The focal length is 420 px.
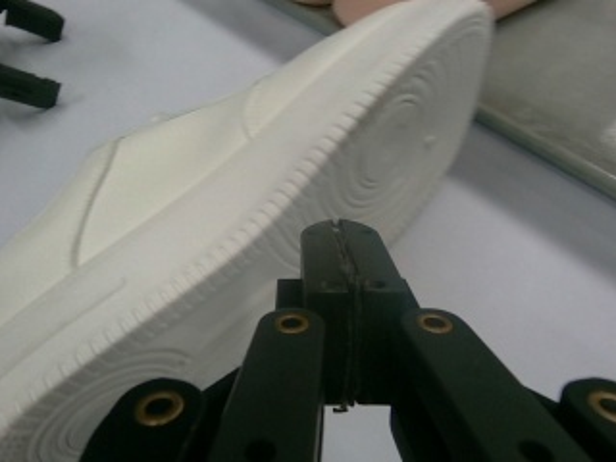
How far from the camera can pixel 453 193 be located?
0.25m

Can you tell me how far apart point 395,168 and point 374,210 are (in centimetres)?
2.3

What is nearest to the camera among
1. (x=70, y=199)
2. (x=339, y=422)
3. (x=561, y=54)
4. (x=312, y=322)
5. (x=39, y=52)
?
(x=312, y=322)

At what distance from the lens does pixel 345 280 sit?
0.278 ft

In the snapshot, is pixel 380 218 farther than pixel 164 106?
No

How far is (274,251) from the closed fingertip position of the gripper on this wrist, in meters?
0.05

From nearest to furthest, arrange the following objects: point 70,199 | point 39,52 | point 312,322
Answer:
point 312,322 < point 70,199 < point 39,52

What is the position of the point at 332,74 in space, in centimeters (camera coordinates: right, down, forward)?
(0.9, -5.9, 15.7)

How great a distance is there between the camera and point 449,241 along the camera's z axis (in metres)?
0.23

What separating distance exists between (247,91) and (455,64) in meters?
0.09

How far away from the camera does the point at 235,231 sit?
0.15m

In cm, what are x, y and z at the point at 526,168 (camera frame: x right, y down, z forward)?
(13.1, -3.8, 25.3)

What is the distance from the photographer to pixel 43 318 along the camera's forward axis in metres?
0.14

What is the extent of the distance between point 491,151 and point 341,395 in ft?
0.74

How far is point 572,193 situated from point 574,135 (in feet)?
0.14

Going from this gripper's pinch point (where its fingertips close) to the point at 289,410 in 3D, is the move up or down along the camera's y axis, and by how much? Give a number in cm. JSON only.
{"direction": "down", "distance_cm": 1.7}

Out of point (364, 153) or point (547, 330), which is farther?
point (547, 330)

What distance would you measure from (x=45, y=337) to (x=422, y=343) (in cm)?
12.4

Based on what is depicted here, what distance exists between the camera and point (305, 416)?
5.3cm

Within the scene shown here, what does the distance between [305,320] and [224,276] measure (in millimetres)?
77

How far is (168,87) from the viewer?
316mm

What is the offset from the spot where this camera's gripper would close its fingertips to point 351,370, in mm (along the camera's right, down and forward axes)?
(2, 20, -34)

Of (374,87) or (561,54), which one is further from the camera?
(561,54)

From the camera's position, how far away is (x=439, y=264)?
229mm

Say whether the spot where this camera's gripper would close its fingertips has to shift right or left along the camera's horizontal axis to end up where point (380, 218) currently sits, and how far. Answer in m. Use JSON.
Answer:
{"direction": "right", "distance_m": 0.029}

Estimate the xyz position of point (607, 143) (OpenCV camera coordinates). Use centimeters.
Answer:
(18.1, -5.3, 25.5)

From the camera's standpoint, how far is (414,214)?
23.7cm
